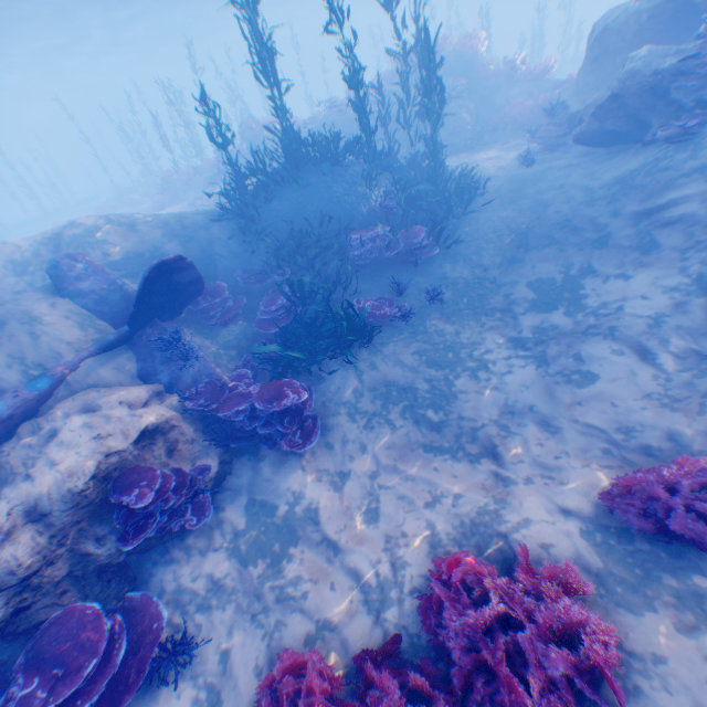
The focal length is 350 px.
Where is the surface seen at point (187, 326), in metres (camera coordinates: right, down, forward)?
(-4.11, -0.67, 8.73)

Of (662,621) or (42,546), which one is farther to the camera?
(42,546)

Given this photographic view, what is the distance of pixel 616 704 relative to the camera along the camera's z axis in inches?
129

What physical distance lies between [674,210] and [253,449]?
32.6 feet

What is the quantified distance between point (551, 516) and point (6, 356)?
32.1 ft

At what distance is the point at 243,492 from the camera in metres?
6.66

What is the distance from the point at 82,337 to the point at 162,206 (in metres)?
20.2

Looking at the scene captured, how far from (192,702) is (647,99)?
1469 centimetres

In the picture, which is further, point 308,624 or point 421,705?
point 308,624

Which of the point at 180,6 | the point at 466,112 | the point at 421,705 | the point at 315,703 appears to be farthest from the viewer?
the point at 180,6

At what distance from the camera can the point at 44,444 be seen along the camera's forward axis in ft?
18.5

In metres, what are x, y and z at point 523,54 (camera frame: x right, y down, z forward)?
(8.13, -14.33, 16.95)

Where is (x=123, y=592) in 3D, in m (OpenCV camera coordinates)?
(-3.55, 3.68, 5.44)

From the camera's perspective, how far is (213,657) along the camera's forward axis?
16.2 ft

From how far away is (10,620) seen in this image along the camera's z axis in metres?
4.47

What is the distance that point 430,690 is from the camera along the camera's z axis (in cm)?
370

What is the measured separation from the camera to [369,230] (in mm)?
9781

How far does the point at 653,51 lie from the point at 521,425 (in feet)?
31.9

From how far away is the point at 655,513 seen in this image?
4348 millimetres

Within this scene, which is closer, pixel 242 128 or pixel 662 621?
pixel 662 621

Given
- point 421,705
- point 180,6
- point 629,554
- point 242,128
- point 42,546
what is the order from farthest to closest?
point 180,6, point 242,128, point 42,546, point 629,554, point 421,705

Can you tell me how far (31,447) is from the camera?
5.57 m

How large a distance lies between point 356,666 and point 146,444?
4602 millimetres
